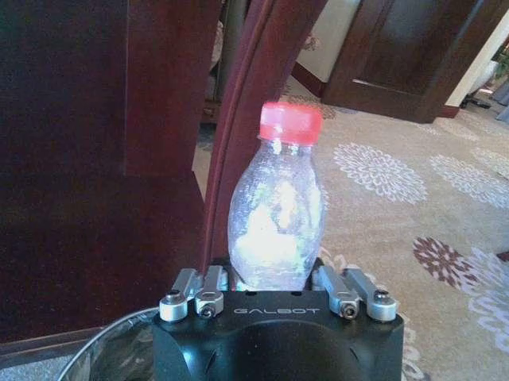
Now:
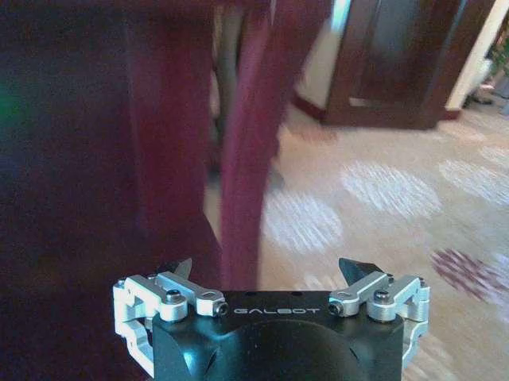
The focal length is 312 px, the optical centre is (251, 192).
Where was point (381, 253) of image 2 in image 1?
[364, 232]
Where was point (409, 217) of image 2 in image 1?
[396, 202]
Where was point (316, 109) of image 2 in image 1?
[318, 81]
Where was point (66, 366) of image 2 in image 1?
[25, 298]
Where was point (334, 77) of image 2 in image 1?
[342, 52]
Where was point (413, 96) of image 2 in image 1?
[417, 85]
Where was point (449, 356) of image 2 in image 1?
[416, 335]
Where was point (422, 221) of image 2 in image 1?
[408, 208]
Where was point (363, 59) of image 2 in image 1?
[374, 37]
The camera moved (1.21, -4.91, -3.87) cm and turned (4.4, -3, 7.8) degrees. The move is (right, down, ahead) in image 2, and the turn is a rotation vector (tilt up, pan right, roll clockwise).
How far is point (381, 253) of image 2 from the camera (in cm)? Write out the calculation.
In image 1: (364, 232)
Lens distortion: small
Without the rotation = (364, 232) rotated by (-4.4, 3, -7.8) degrees = (390, 240)
Parallax in y = 240 − 253 = -13 px
Pixels from centre = 240 − 192 = 48 px
Depth = (focal length × move down − pixels from centre × move ahead) / parallax = (312 × (-4.91) − 48 × (-3.87)) / (-13) = (-1531.92 − (-185.76)) / (-13) = -1346.16 / (-13) = 103.6 cm
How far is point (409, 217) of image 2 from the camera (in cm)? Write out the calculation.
In image 1: (396, 202)
Lens distortion: small
Without the rotation = (396, 202) rotated by (-4.4, 3, -7.8) degrees = (418, 205)
Parallax in y = 205 − 217 = -12 px
Pixels from centre = 205 − 192 = 13 px
Depth = (focal length × move down − pixels from centre × move ahead) / parallax = (312 × (-4.91) − 13 × (-3.87)) / (-12) = (-1531.92 − (-50.31)) / (-12) = -1481.61 / (-12) = 123.5 cm
